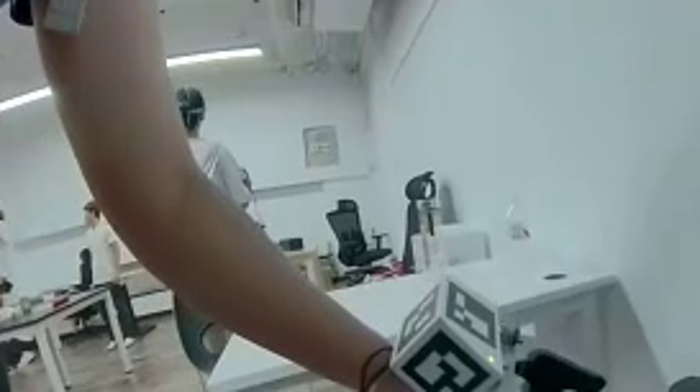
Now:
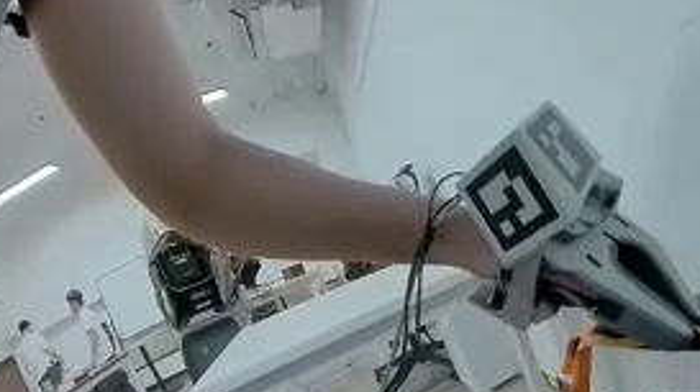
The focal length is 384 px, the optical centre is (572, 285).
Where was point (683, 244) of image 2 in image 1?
[681, 324]
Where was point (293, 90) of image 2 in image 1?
[326, 64]
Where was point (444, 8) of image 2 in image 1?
[500, 40]
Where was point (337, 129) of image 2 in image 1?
[360, 111]
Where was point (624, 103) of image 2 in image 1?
[655, 188]
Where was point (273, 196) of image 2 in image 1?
moved
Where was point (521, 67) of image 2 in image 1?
[565, 122]
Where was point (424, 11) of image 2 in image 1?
[479, 34]
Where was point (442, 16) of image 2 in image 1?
[496, 46]
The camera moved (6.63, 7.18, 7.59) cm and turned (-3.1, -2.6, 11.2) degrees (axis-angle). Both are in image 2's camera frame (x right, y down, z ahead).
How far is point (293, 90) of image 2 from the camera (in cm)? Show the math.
Match in image 1: (326, 64)
Lens distortion: too large to triangulate
Estimated depth ≈ 393.6 cm
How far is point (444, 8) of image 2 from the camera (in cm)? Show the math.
Match in image 1: (500, 40)
Lens distortion: too large to triangulate
Estimated depth ≈ 117.3 cm
